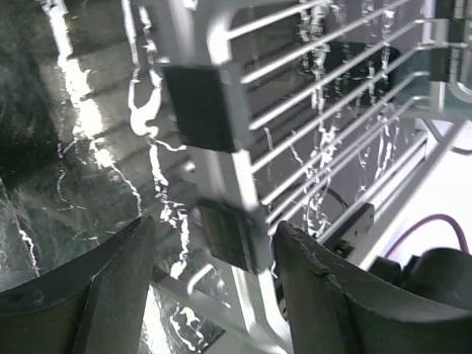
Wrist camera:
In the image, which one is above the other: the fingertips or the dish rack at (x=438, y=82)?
The dish rack at (x=438, y=82)

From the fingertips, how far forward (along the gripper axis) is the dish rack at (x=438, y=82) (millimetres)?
189 millimeters

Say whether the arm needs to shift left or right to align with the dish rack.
Right

